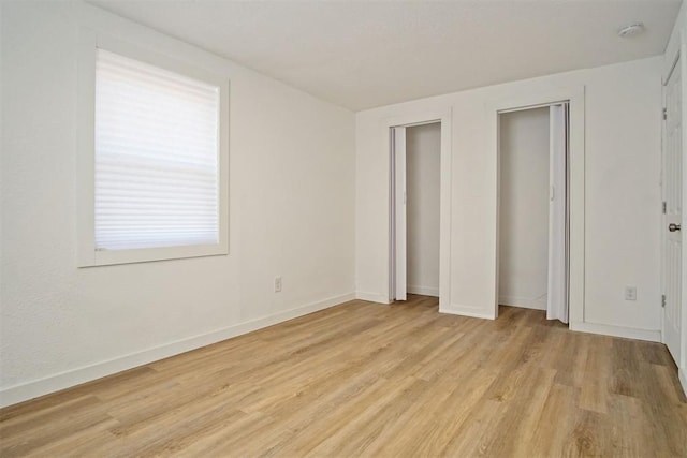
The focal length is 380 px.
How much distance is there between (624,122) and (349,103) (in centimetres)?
267

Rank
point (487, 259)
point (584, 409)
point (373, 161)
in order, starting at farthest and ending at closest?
point (373, 161)
point (487, 259)
point (584, 409)

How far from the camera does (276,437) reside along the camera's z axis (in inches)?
69.1

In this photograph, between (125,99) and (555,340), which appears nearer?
(125,99)

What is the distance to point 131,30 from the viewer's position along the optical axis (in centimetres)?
257

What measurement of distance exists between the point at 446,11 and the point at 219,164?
6.58 ft

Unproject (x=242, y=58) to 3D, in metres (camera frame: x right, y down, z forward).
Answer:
(-0.84, -1.41, 3.18)

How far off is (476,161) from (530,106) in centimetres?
70

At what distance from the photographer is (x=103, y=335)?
96.0 inches

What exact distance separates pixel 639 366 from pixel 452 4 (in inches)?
106

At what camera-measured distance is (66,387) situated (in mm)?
2252

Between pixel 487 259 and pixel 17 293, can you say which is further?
pixel 487 259

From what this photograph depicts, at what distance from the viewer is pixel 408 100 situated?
435 cm

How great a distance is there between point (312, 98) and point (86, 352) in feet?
10.1

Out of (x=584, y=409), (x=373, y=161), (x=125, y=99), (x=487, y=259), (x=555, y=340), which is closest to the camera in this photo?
(x=584, y=409)

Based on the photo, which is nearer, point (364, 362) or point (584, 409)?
point (584, 409)

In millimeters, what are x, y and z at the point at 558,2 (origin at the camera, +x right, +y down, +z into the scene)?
(1323, -1392, 2359)

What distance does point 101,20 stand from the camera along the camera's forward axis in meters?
2.41

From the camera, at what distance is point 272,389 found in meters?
2.25

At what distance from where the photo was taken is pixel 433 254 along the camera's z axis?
511cm

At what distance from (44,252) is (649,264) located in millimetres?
4331

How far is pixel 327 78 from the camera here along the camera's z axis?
3.66 meters

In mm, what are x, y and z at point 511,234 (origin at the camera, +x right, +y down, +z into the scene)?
(1988, 64, 4543)
